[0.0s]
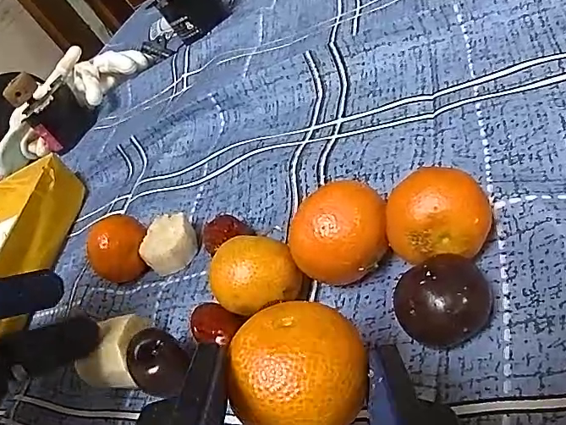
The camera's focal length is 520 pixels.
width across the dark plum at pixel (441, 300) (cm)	3
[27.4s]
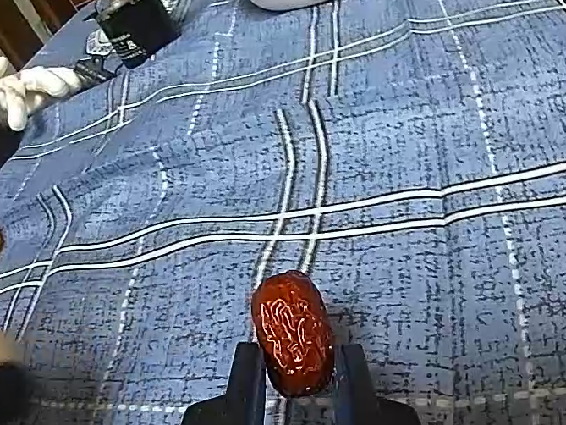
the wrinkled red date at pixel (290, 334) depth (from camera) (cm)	12
